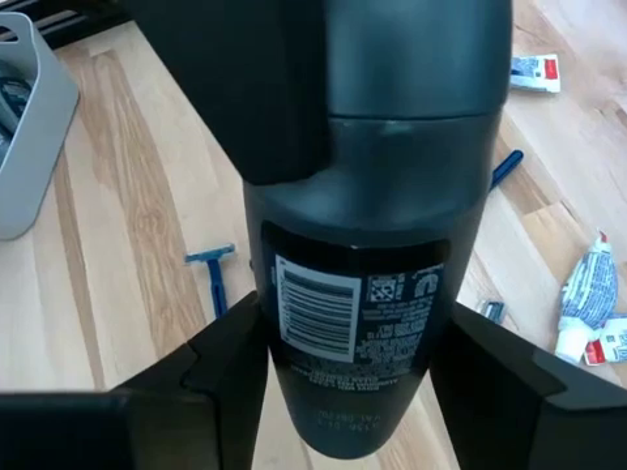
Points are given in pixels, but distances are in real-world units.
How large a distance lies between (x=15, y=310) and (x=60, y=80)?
220 millimetres

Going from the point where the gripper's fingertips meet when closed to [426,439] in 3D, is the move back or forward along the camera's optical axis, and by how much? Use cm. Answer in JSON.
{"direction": "forward", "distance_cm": 18.3}

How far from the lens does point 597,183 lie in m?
0.347

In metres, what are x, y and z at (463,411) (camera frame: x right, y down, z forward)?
(0.029, 0.034, 0.082)

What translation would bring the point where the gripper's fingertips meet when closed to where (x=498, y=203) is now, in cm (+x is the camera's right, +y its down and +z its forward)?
(14.3, -4.5, 24.0)

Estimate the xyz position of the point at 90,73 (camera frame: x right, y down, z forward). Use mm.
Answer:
(-241, -174, 452)

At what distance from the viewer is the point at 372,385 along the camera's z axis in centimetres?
8.7

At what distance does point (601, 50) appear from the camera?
39.3 centimetres

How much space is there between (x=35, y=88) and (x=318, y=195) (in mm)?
413

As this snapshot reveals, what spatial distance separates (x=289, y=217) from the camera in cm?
6.6

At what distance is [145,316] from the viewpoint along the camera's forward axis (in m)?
0.346

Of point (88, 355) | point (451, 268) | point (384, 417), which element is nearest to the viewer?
point (451, 268)

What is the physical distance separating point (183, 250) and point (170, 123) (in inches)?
5.38

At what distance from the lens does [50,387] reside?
33.2 centimetres

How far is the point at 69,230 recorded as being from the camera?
1.257 feet

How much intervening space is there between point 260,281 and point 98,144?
0.403 m

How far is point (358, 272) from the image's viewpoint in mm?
68

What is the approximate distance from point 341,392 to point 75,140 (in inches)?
17.02

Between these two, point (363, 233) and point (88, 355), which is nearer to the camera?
point (363, 233)

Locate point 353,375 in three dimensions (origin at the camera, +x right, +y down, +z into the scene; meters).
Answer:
(0.008, 0.028, 0.084)

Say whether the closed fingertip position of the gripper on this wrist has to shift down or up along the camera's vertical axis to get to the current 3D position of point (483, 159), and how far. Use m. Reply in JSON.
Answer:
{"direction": "up", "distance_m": 0.031}

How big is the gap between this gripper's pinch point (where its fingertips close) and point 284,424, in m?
0.231

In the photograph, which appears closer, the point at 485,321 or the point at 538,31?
the point at 485,321

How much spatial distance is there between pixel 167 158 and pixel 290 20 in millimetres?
380

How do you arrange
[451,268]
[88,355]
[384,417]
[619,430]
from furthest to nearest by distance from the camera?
[88,355]
[384,417]
[451,268]
[619,430]

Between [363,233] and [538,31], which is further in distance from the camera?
[538,31]

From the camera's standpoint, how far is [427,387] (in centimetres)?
30.5
